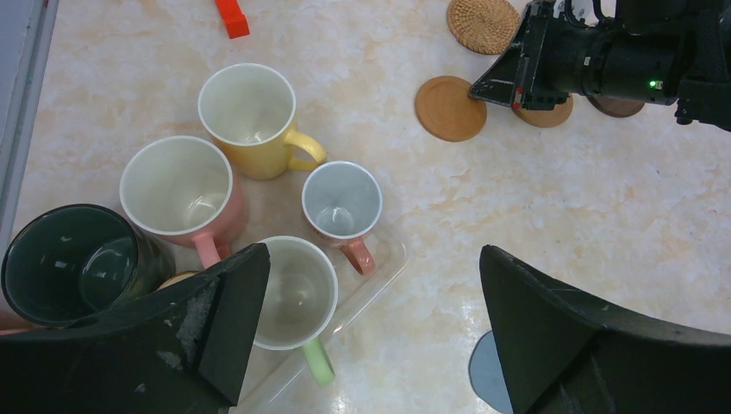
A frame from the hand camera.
Which side of the jaws is the yellow cup on in the picture, left or right?

left

Which way does the pink handle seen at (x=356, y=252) have to go in the picture to reach the yellow cup? Up or down?

up

Is advancing the gripper 220 mm enough to take its fingertips past the pink handle?

Yes

In terms of horizontal position, does the pink handle sit left of the gripper?

Yes

